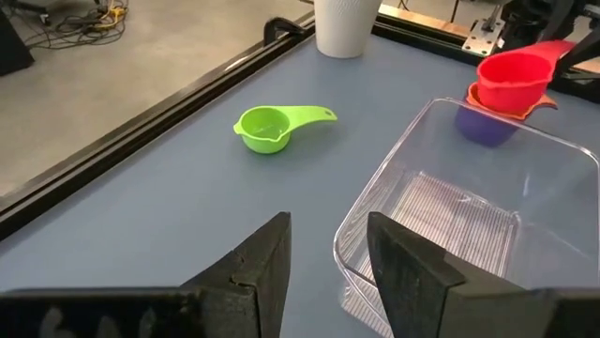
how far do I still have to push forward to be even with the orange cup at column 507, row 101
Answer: ~25.7 centimetres
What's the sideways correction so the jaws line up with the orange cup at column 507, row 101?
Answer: 22.4 centimetres right
